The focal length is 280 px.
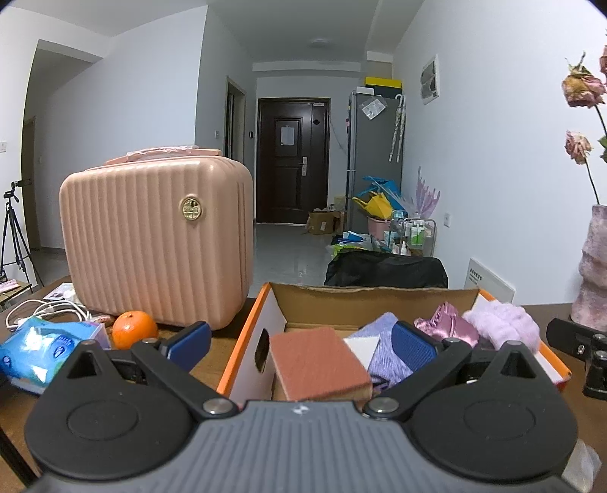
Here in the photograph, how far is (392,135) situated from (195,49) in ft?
6.914

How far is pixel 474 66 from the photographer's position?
1.053m

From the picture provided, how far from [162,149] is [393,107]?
272.6cm

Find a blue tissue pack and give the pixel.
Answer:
(42, 347)

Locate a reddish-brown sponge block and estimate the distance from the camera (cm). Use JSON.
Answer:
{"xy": [321, 362], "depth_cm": 23.4}

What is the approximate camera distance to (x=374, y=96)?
2460 millimetres

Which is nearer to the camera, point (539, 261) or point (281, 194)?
point (539, 261)

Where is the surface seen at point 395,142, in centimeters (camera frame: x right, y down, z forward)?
(93.8, -111.8, 258.6)

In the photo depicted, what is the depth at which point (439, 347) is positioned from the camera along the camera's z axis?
95 millimetres

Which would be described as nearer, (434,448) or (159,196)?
(434,448)

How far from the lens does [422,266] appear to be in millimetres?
1043

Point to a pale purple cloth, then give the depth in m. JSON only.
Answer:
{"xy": [383, 355], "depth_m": 0.270}

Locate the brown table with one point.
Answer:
(216, 353)

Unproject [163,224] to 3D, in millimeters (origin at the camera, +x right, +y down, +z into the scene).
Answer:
(-168, -36, 314)

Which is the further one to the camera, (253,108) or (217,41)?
(253,108)

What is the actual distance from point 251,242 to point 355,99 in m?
2.629

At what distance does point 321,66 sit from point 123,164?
4312 mm

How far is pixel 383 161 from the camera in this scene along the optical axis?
2.659 m

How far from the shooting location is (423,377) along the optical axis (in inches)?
2.78

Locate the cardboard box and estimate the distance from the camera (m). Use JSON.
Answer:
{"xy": [374, 300], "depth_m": 0.380}

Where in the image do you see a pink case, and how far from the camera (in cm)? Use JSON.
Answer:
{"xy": [156, 243], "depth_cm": 32.2}

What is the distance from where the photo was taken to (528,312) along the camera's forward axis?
417mm

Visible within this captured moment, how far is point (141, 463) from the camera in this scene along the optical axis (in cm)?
3.5
